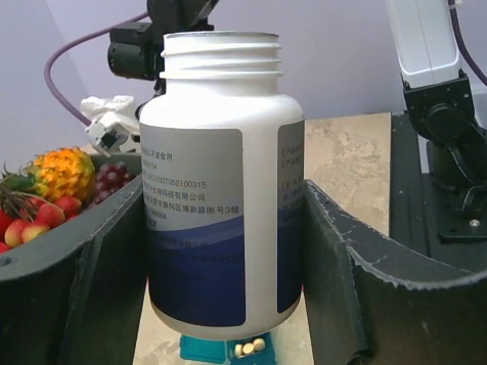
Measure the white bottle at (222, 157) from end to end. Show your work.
Actual size: about 8.4 cm
Opposite edges: (222, 32), (222, 339)
Apparent size = 339 - 32 = 307 px
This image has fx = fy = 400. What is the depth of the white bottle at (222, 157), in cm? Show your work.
Distance = focal length * actual size / apparent size = 400 * 8.4 / 307 = 10.9 cm
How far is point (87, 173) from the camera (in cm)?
65.0
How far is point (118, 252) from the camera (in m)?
0.109
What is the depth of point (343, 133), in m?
0.681
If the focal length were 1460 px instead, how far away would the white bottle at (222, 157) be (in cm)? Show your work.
Distance = focal length * actual size / apparent size = 1460 * 8.4 / 307 = 39.9 cm
